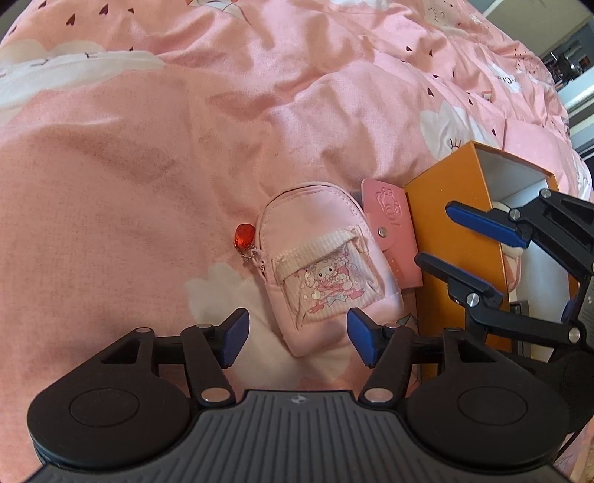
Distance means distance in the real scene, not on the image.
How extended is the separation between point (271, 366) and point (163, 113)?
0.635ft

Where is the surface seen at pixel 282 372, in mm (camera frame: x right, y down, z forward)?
(-11, 92, 195)

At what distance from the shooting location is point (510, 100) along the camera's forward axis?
1.455 feet

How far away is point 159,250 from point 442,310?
0.234 meters

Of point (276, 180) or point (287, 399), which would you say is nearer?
point (287, 399)

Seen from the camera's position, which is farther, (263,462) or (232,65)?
(232,65)

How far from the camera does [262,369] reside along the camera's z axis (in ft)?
0.611

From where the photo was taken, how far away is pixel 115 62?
0.133m

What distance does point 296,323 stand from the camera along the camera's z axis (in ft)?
0.614

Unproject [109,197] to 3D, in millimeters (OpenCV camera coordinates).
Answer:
(-91, -25, 111)

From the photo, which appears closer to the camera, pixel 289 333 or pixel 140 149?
pixel 140 149

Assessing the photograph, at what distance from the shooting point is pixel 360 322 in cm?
12.0

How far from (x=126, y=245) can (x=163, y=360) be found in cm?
5.7

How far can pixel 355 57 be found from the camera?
0.953 ft

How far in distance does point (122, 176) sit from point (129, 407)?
120 millimetres

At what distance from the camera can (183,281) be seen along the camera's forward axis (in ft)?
0.463

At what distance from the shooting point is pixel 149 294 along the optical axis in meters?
0.108
